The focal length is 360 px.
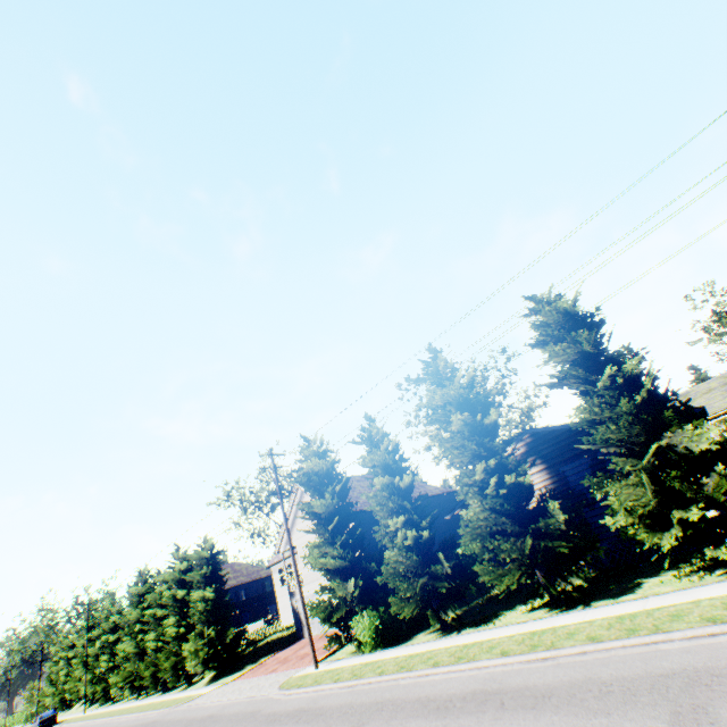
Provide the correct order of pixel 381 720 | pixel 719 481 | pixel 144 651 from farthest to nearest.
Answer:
1. pixel 144 651
2. pixel 719 481
3. pixel 381 720

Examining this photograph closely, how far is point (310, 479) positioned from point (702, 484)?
1861 cm

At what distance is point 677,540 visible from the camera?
1091cm

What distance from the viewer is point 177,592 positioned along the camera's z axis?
34.2 m

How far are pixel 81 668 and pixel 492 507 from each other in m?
67.0

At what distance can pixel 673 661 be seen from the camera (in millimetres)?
7141

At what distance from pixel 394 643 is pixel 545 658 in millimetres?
10709

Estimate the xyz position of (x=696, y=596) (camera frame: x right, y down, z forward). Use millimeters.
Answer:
(8634, 6046, 9414)

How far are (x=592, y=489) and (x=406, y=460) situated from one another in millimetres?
9758

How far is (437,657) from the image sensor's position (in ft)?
41.6

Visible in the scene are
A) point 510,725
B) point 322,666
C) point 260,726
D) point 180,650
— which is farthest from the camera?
point 180,650

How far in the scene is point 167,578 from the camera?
35219 mm

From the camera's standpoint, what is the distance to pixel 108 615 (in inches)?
1993

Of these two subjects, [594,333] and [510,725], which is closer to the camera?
[510,725]

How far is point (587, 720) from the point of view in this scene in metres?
6.32

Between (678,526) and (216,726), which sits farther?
(216,726)

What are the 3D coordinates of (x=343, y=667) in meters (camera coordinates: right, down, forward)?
(-0.90, 13.78, 16.48)

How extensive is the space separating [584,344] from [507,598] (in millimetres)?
12709

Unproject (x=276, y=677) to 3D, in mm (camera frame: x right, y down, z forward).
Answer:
(-4878, 17632, 20406)

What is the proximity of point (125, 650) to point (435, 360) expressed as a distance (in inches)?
1824

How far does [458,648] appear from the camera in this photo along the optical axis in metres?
12.8

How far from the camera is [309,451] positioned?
23.9 meters

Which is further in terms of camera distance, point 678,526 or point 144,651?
point 144,651
